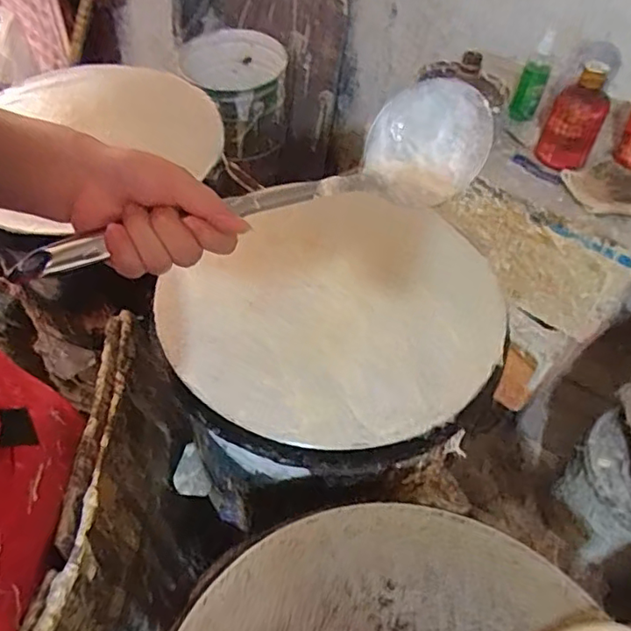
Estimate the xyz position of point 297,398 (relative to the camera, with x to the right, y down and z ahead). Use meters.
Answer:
(-0.018, 0.081, 0.569)

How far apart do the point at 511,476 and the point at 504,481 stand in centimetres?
2.3

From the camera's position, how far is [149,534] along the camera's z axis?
75.4 centimetres

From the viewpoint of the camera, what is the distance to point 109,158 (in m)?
0.361

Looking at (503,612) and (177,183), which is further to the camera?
(503,612)

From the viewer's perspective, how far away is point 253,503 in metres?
0.739

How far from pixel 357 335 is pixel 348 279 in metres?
0.075

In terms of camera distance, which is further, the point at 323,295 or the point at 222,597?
the point at 323,295

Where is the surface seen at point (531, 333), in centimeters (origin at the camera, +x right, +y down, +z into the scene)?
(32.6, 2.8, 90.8)

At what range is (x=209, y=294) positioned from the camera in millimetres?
641

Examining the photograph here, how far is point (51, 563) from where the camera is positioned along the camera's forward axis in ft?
1.794

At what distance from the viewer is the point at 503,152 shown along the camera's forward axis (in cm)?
87.8

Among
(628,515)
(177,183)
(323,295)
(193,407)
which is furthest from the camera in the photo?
(628,515)

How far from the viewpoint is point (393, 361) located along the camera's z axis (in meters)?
0.603

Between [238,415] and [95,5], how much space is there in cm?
178.3

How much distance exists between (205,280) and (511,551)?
40.4cm

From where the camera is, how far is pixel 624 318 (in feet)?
5.245

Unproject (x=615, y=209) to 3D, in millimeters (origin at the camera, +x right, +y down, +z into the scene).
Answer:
(399, -142, 807)

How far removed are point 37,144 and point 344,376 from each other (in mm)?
350

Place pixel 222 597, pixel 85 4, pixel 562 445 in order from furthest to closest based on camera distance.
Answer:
pixel 85 4 → pixel 562 445 → pixel 222 597

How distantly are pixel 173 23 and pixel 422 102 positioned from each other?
162.0 cm

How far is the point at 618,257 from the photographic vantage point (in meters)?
0.782
